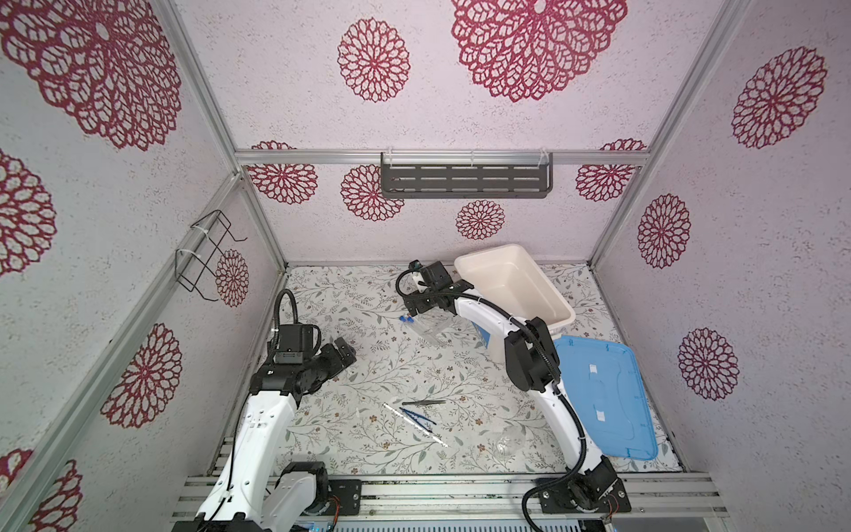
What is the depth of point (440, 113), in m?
0.871
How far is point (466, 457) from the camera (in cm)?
81.4
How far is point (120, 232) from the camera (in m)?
0.608
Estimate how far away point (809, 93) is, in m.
0.579
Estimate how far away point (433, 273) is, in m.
0.839
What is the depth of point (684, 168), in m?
0.862
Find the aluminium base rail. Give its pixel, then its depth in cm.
(473, 498), 76.8 cm
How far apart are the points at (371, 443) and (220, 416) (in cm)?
36.9
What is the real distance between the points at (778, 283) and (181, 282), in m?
1.210
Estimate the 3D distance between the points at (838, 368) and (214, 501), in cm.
95.8
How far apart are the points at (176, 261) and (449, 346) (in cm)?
72.6
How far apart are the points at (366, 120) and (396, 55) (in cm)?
17.2
